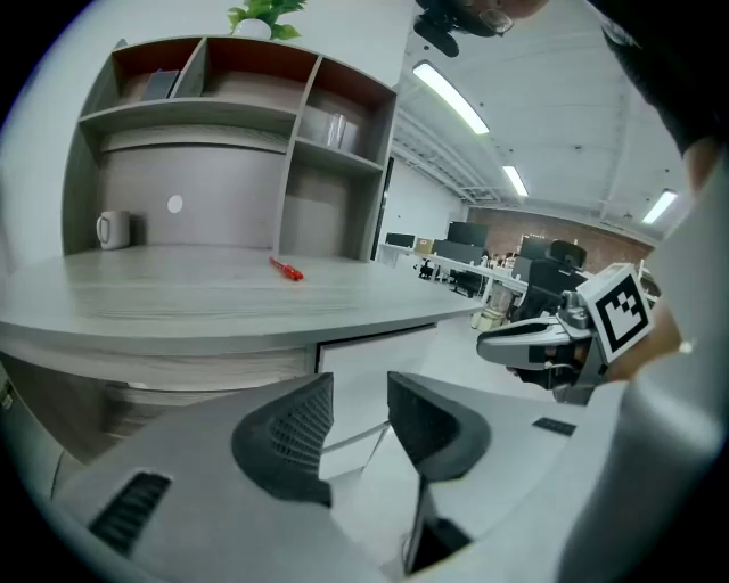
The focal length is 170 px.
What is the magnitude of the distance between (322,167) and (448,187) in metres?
4.84

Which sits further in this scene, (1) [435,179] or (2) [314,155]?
(1) [435,179]

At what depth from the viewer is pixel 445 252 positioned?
7.671ft

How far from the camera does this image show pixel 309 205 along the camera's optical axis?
1.557 feet

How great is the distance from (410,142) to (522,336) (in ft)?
12.79

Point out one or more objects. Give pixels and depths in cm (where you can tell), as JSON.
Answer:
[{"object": "plant", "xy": [269, 13]}, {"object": "drawer", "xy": [401, 347], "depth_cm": 23.9}, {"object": "mug", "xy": [113, 228]}, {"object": "clear glass", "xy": [333, 128]}]

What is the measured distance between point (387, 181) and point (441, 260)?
2.12m

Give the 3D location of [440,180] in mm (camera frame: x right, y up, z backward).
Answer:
(1844, 2712, -3575)

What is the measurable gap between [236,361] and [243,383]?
0.03 m

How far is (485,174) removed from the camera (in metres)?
2.85

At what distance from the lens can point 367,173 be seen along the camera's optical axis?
0.45 meters

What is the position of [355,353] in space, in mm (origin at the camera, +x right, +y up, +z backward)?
(-10, -73, -194)

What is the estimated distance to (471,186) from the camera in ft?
11.58

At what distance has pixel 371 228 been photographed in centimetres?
48.5

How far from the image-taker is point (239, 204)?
0.38 meters

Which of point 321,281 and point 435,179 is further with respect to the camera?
point 435,179

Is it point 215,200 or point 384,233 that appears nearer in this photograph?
point 215,200

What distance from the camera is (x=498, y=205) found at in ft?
12.21
